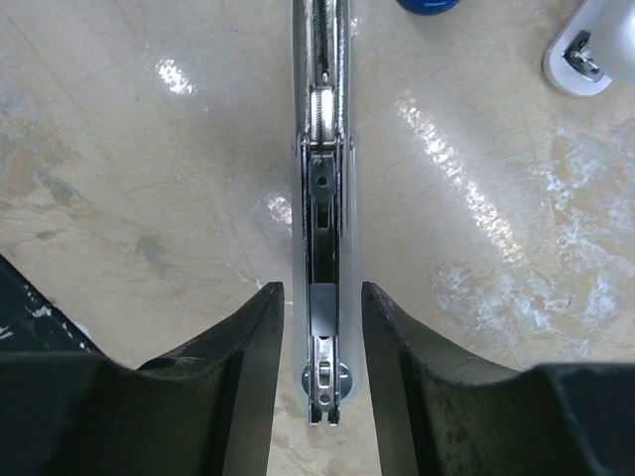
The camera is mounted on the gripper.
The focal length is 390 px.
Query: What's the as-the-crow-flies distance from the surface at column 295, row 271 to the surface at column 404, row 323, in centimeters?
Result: Around 11.4 centimeters.
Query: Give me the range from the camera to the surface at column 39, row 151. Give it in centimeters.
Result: Around 19.9 centimeters.
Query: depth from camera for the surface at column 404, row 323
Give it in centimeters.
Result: Around 10.0 centimeters.
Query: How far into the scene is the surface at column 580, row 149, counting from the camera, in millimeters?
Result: Around 181 millimeters.
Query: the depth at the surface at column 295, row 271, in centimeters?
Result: Around 20.8 centimeters.
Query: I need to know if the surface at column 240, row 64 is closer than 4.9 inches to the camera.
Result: No.
